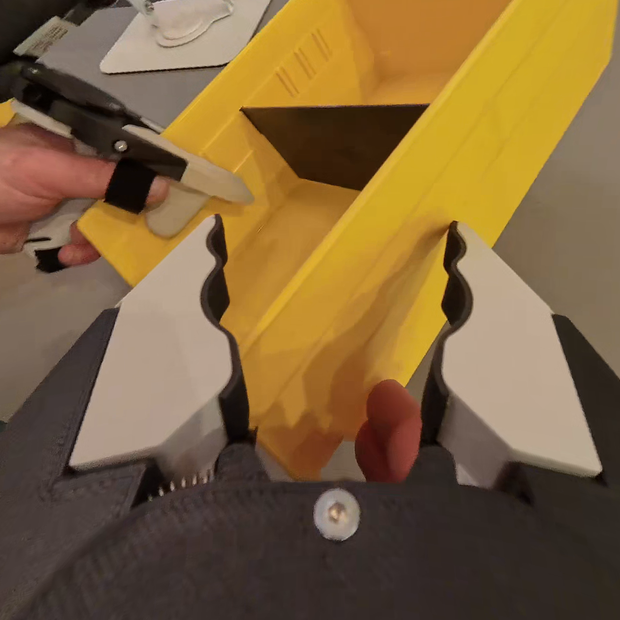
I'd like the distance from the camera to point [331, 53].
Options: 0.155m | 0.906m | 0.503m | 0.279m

0.279m

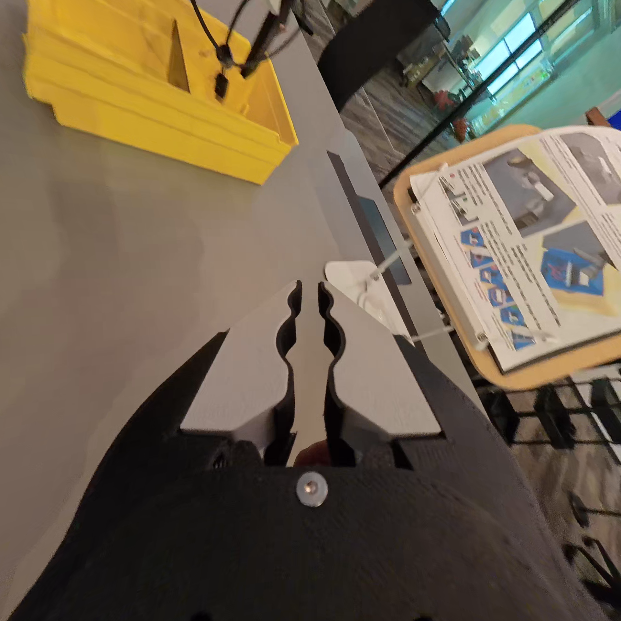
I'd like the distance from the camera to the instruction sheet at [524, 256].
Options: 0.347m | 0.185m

0.347m

